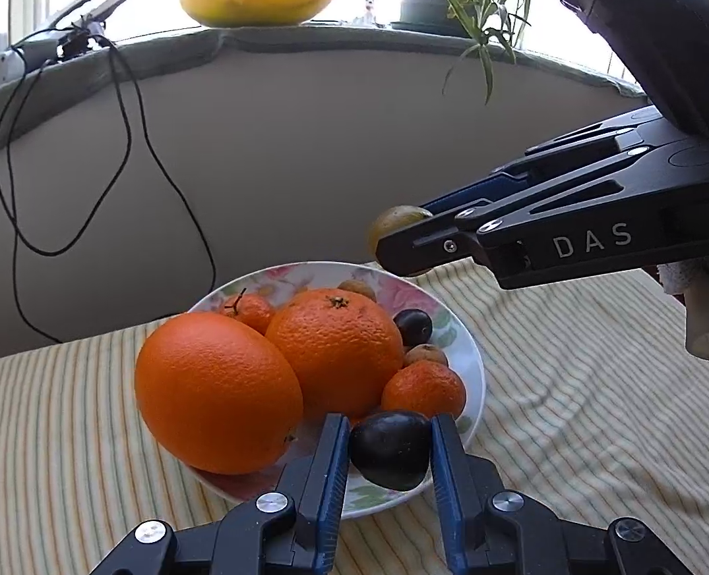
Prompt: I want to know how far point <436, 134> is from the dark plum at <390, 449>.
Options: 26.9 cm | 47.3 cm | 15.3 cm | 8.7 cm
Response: 47.3 cm

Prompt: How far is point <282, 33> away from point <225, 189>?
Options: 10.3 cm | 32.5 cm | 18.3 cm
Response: 18.3 cm

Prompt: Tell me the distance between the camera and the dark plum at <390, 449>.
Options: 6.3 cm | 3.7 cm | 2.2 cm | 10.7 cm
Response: 10.7 cm

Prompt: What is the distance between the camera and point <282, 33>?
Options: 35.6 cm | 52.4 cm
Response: 35.6 cm

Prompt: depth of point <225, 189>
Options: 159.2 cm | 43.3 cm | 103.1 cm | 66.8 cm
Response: 43.3 cm

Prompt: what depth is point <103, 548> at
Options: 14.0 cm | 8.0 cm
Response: 14.0 cm

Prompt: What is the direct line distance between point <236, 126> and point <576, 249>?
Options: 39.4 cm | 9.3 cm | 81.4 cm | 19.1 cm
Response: 39.4 cm

